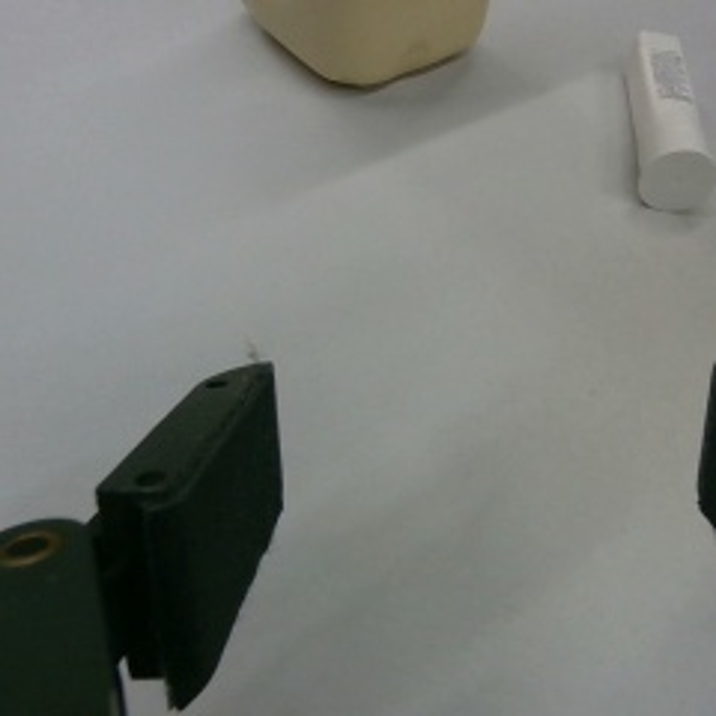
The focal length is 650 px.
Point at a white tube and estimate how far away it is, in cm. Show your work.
Pixel: (672, 156)
Endpoints: (634, 125), (697, 118)
Size in pixels = sqrt((697 - 634)**2 + (125 - 118)**2) = 63 px
True size ~ 2.2 cm
Distance from the camera = focal length * true size / size in pixels = 650 * 2.2 / 63 = 22.7 cm
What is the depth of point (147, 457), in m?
0.074
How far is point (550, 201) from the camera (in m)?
0.235
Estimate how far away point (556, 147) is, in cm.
25.4
